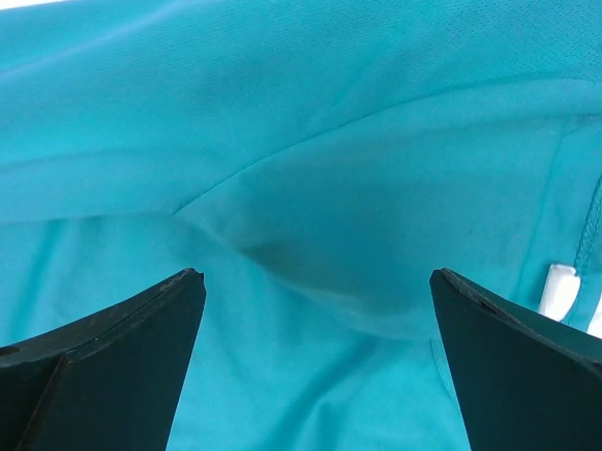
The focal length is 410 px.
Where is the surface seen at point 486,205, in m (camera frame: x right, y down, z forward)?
(0.081, -0.009, 0.173)

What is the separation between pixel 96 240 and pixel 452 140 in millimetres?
165

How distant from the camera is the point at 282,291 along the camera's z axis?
196 millimetres

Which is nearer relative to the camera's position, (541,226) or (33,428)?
(33,428)

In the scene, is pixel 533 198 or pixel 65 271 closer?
pixel 533 198

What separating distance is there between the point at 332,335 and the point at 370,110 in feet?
0.36

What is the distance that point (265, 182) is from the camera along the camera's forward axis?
179 millimetres

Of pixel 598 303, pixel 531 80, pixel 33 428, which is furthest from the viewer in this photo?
pixel 598 303

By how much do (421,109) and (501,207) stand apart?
55 mm

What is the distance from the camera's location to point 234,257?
19.2 cm

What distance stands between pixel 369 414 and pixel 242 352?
0.08 meters

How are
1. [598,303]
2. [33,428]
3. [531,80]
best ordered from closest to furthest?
[33,428]
[531,80]
[598,303]

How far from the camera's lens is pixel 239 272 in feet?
0.64

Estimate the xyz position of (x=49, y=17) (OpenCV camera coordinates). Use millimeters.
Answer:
(-96, -79, 158)

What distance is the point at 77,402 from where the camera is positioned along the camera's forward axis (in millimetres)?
75

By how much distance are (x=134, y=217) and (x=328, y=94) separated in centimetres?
10.3

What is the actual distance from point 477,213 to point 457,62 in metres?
0.06

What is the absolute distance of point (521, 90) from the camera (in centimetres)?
15.8

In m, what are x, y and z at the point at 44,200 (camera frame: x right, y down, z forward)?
(-0.115, -0.011, 0.187)

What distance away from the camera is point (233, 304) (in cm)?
19.9

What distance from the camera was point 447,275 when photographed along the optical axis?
13.4 centimetres

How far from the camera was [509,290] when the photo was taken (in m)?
0.18

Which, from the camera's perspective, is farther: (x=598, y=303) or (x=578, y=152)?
(x=598, y=303)
